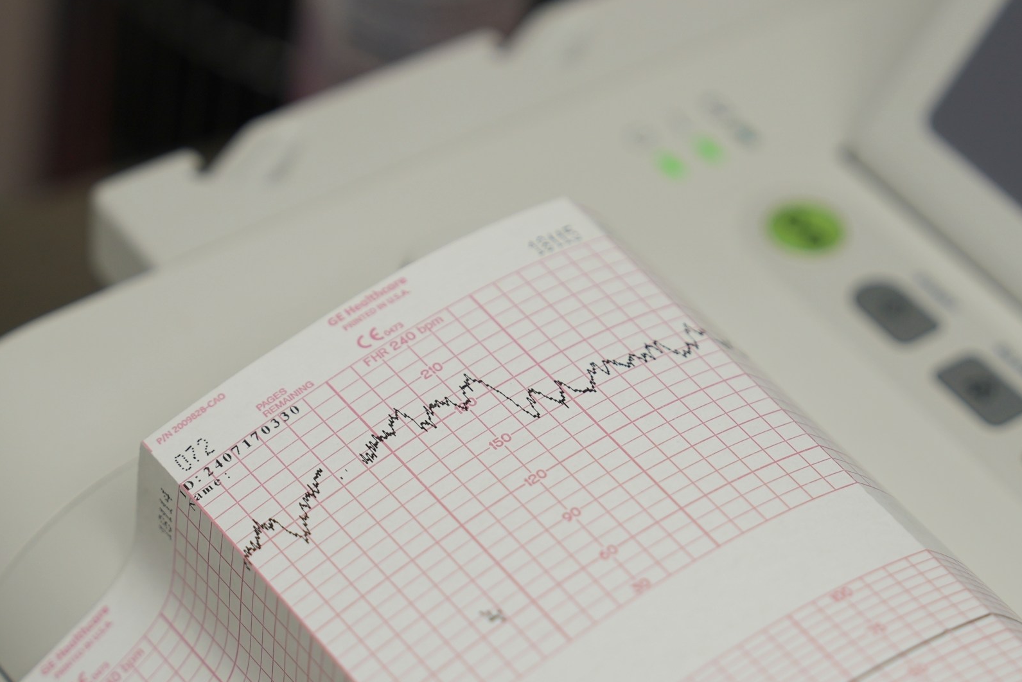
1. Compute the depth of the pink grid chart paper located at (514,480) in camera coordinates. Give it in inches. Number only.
12.6
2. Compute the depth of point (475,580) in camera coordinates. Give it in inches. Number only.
12.3
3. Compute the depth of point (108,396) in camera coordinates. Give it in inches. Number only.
14.4
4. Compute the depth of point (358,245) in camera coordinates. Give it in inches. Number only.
15.6
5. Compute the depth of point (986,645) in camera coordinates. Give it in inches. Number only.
12.4
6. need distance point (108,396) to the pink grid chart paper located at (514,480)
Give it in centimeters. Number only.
8.7
